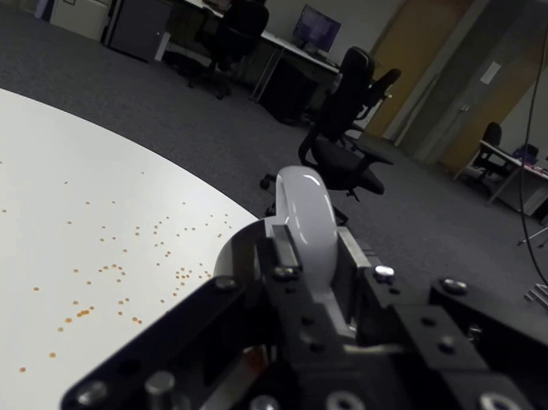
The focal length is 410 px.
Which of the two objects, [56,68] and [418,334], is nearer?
[418,334]

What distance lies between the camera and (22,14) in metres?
3.376

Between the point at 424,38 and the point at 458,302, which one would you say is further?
the point at 424,38

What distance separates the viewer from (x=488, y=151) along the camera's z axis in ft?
19.468

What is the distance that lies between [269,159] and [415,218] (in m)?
1.491

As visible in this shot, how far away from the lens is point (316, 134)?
2.574 m

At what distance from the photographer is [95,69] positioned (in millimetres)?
3129

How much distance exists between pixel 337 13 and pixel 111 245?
17.066 feet

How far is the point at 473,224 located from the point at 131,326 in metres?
4.883

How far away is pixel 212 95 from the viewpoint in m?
4.118

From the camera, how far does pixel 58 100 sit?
235.7cm

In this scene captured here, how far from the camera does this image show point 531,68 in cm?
571.4

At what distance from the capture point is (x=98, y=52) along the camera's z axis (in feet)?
11.629

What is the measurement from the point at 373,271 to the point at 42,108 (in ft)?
2.251

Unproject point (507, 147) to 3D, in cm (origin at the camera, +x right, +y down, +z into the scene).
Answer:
(324.8, -81.4, 612.6)

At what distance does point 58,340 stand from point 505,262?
4.369 metres

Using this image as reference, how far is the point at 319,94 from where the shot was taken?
4.933 meters

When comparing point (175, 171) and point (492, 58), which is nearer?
point (175, 171)

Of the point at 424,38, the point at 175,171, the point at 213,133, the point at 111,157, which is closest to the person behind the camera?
the point at 111,157

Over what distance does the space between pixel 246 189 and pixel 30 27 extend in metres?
2.359

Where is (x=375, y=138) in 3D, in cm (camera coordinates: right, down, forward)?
(142.7, -95.1, 598.9)

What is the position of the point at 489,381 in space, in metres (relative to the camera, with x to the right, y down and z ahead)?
(0.039, 0.032, 0.080)

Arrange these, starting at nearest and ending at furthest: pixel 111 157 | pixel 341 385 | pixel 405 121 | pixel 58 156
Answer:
pixel 341 385, pixel 58 156, pixel 111 157, pixel 405 121
